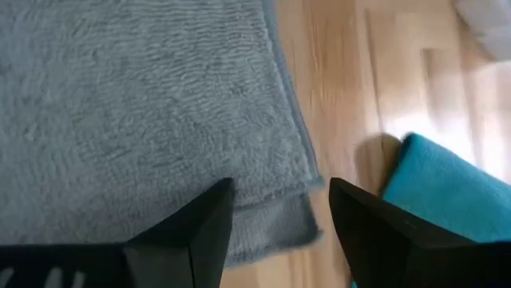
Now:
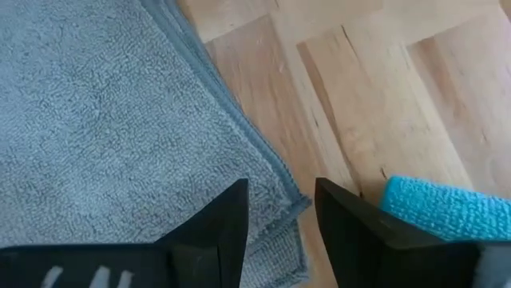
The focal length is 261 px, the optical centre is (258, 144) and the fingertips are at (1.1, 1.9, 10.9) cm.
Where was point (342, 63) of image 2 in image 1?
[390, 39]
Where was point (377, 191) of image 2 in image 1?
[396, 145]
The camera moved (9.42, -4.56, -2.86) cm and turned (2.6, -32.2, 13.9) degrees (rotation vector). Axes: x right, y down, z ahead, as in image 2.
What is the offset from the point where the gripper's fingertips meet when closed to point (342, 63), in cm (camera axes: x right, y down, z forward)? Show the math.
In image 1: (390, 39)
Lens distortion: small
With the camera's turn undone = (390, 39) rotated by (-2.6, 32.2, -13.9) degrees = (617, -79)
Disparity in x = 617 - 342 = 275 px
Pixels from centre = 617 - 258 = 359 px
Depth = (focal length * move right - pixels from centre * move ahead) / disparity = (261 * 9.42 - 359 * (-2.86)) / 275 = (2458.62 - (-1026.74)) / 275 = 3485.36 / 275 = 12.7 cm
Right of the camera = (x - centre x) * depth / focal length = (342 - 258) * 12.7 / 261 = 4.1 cm
Down from the camera = (y - centre y) * depth / focal length = (63 - 144) * 12.7 / 261 = -3.9 cm
Offset = (right, down, depth) - fingertips = (4.1, -3.9, 12.7) - (1.1, 1.9, 10.9) = (3.0, -5.8, 1.8) cm
Would the fingertips close on that exact spot? no
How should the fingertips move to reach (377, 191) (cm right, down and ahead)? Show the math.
In image 1: (396, 145)
Lens distortion: small
With the camera's turn undone = (396, 145) rotated by (-2.6, 32.2, -13.9) degrees = (701, 77)
Disparity in x = 701 - 377 = 324 px
Pixels from centre = 701 - 258 = 443 px
Depth = (focal length * move right - pixels from centre * move ahead) / disparity = (261 * 9.42 - 443 * (-2.86)) / 324 = (2458.62 - (-1266.98)) / 324 = 3725.6 / 324 = 11.5 cm
Right of the camera = (x - centre x) * depth / focal length = (377 - 258) * 11.5 / 261 = 5.2 cm
Down from the camera = (y - centre y) * depth / focal length = (191 - 144) * 11.5 / 261 = 2.1 cm
Offset = (right, down, depth) - fingertips = (5.2, 2.1, 11.5) - (1.1, 1.9, 10.9) = (4.1, 0.2, 0.6) cm
Would the fingertips close on that exact spot? maybe
